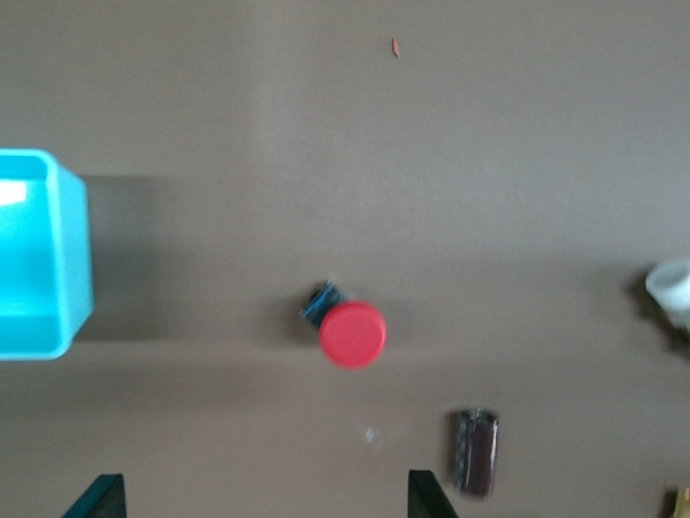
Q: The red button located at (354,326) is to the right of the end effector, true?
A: Yes
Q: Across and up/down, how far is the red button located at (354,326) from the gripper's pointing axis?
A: 4.1 centimetres to the right, 3.9 centimetres up
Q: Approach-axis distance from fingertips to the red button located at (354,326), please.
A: 10.7 centimetres
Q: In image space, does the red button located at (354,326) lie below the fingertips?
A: No
